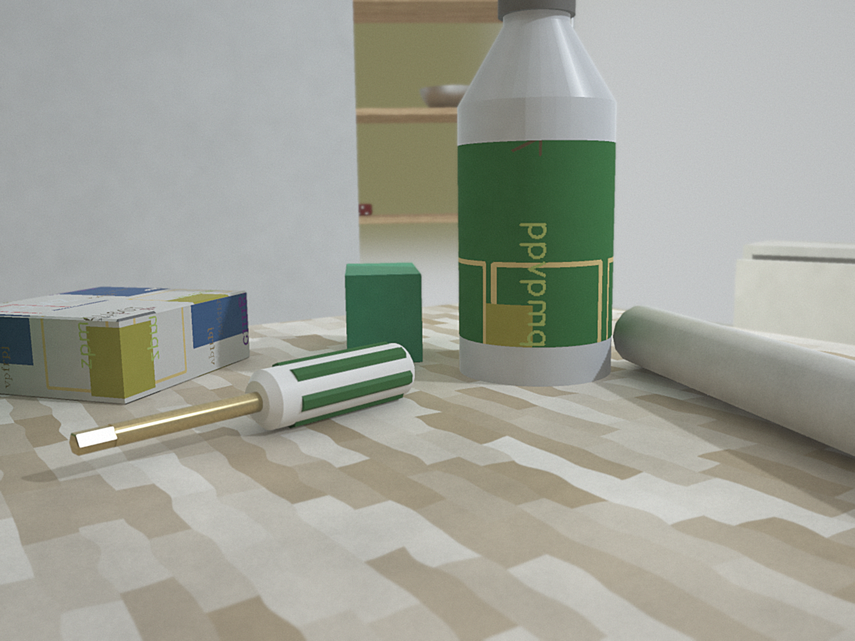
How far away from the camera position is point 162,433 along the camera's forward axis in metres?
0.223

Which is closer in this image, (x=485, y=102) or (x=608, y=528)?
(x=608, y=528)

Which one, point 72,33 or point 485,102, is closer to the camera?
point 485,102

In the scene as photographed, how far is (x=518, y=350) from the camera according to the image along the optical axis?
0.304 meters

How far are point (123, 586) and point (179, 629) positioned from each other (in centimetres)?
2.2

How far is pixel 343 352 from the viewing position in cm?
27.3

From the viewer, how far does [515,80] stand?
0.961ft

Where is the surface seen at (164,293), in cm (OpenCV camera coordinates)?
(-11.6, -1.2, 35.5)

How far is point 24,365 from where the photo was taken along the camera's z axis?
0.297m

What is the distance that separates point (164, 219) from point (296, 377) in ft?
1.576

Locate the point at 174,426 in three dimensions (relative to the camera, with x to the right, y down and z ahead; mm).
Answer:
(-70, 30, 225)

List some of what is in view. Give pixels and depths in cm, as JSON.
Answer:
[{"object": "screwdriver", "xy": [278, 397], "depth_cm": 24.4}, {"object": "box", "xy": [118, 342], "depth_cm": 28.2}]

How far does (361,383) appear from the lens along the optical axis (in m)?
0.266

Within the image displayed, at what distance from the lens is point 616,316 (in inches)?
18.46

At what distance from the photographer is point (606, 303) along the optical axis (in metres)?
0.313

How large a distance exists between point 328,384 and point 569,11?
168mm

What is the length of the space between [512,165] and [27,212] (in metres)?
0.475

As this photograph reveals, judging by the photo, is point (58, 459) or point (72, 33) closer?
point (58, 459)
